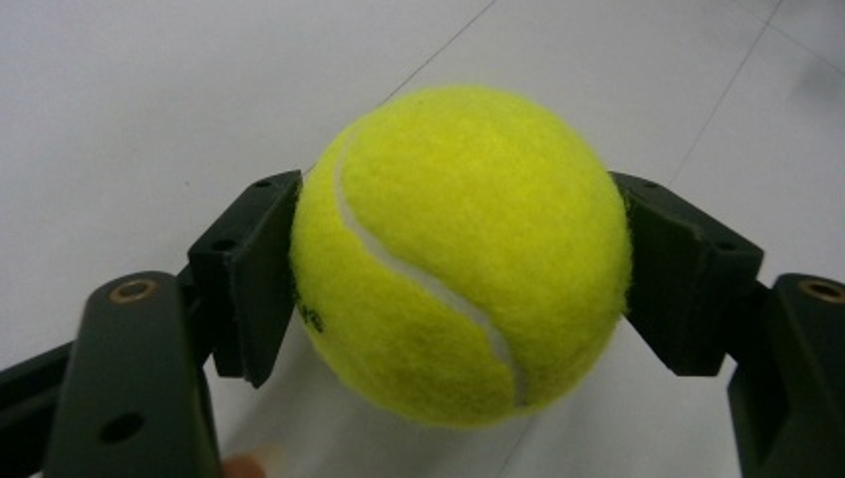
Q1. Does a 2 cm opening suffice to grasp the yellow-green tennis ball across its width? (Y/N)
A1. N.

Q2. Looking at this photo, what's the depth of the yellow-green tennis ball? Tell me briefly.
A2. Depth: 5.4 cm.

